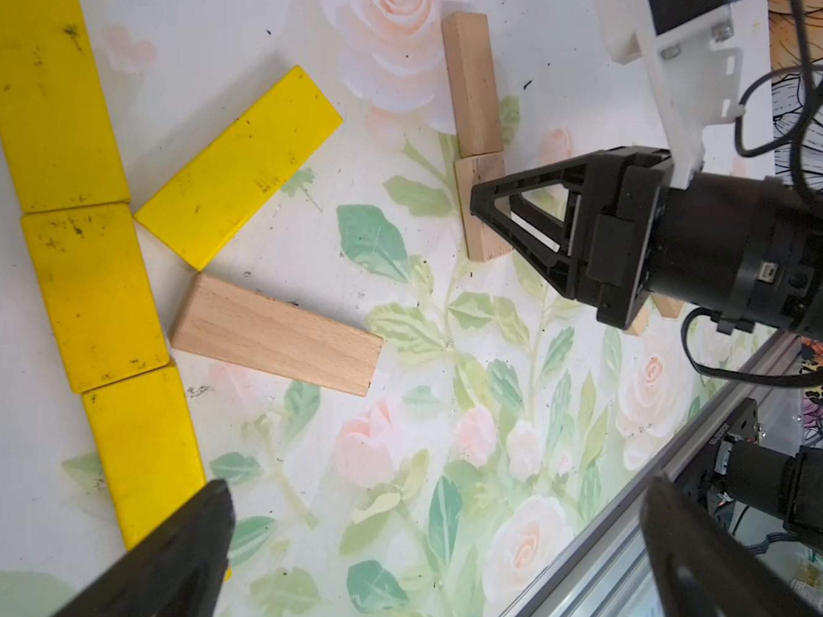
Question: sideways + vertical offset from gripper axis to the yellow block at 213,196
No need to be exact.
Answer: 9 cm left, 4 cm up

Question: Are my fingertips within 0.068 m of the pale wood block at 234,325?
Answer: no

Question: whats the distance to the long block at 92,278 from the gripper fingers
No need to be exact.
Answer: 14 cm

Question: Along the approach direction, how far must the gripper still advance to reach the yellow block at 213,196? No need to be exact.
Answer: 10 cm

